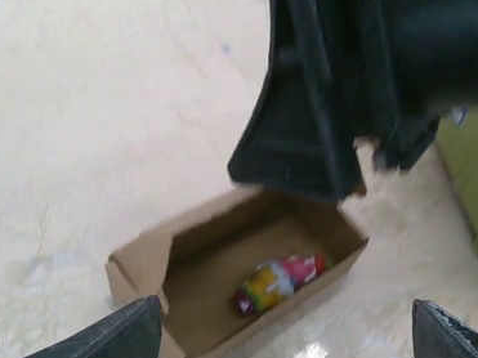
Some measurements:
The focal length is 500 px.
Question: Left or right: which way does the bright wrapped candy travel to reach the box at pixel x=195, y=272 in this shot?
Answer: left

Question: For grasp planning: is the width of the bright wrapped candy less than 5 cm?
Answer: yes

